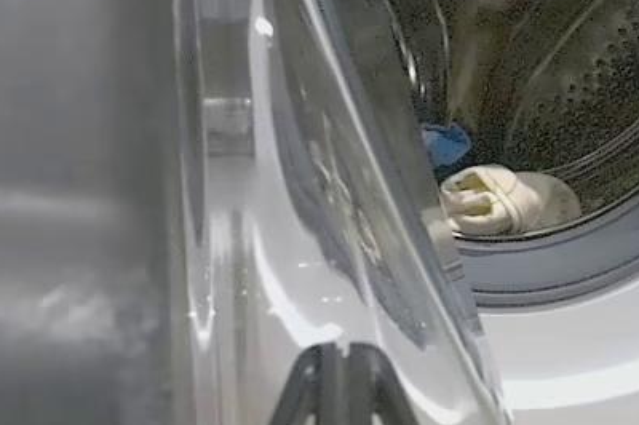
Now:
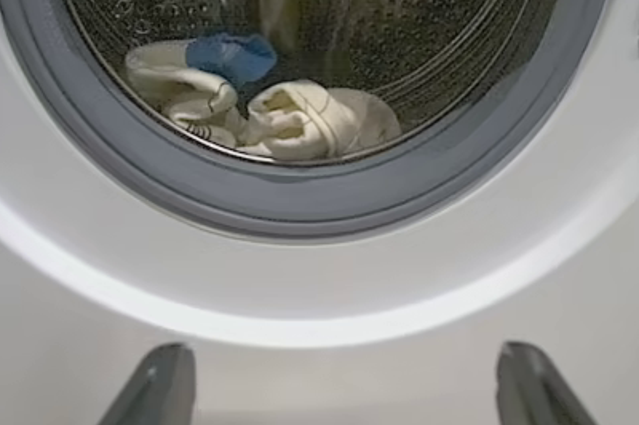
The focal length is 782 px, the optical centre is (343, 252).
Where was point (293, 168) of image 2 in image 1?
[479, 242]
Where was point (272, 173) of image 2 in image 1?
[461, 246]
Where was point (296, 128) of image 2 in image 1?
[484, 207]
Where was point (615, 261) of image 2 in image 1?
out of view
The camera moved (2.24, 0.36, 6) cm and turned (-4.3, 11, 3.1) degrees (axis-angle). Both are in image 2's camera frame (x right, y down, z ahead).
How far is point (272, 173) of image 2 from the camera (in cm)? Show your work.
Match in image 1: (461, 246)
Lens distortion: small
Without the rotation = (461, 246) rotated by (4.3, -11, -3.1) degrees = (308, 185)
Parallax in x = 308 - 272 = 36 px
Pixels from centre = 308 - 343 = -35 px
Depth = (focal length * move right - pixels from centre * move ahead) / parallax = (782 * 2.24 - (-35) * 6) / 36 = (1751.68 - (-210)) / 36 = 1961.68 / 36 = 54.5 cm
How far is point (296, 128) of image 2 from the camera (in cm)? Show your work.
Match in image 1: (484, 207)
Lens distortion: small
Without the rotation = (484, 207) rotated by (4.3, -11, -3.1) degrees = (329, 145)
Parallax in x = 329 - 296 = 33 px
Pixels from centre = 329 - 343 = -14 px
Depth = (focal length * move right - pixels from centre * move ahead) / parallax = (782 * 2.24 - (-14) * 6) / 33 = (1751.68 - (-84)) / 33 = 1835.68 / 33 = 55.6 cm
